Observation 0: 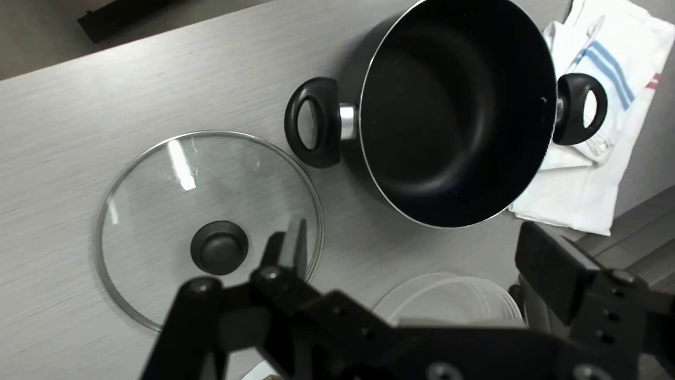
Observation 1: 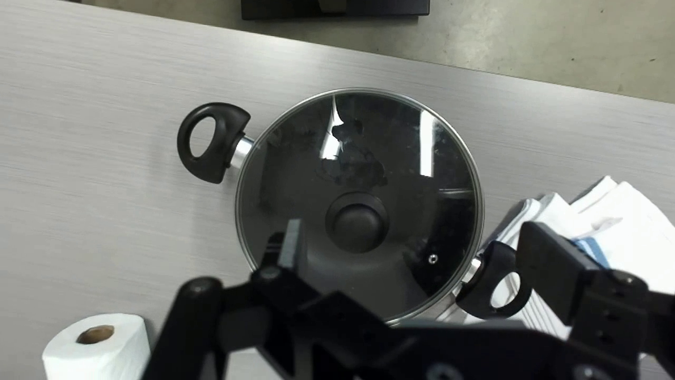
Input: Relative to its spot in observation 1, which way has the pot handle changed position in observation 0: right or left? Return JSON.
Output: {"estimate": "right"}
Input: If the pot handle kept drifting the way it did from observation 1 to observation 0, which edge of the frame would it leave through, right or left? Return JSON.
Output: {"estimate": "right"}
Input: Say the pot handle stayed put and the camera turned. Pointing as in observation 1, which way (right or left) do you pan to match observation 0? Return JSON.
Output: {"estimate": "left"}
